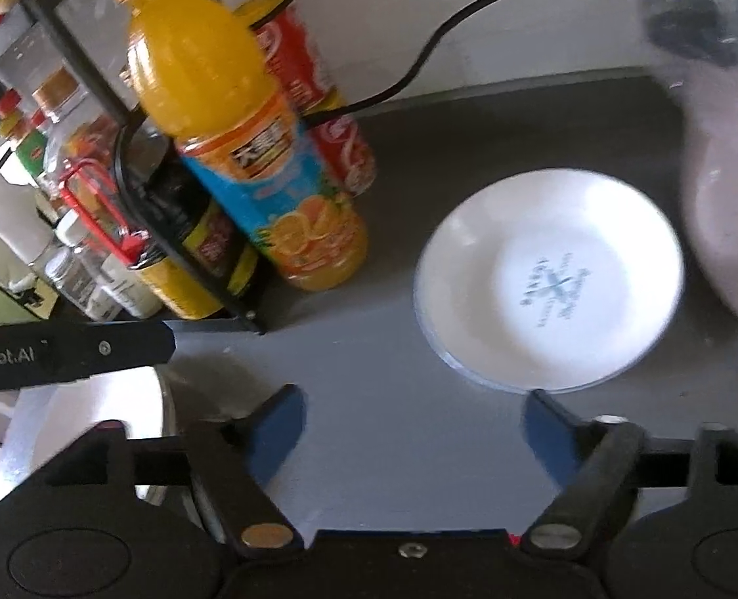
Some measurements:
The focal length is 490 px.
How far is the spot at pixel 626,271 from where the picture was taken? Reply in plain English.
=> Approximately 11.8 inches.
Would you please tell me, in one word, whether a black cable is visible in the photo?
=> Yes
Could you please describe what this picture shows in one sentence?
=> A robot gripper is held over a grey surface with a round white dish, an orange drink bottle and a rack of assorted bottles and jars.
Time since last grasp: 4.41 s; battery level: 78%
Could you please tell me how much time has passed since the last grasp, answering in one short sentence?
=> It has been 4.41 s since the last grasp.
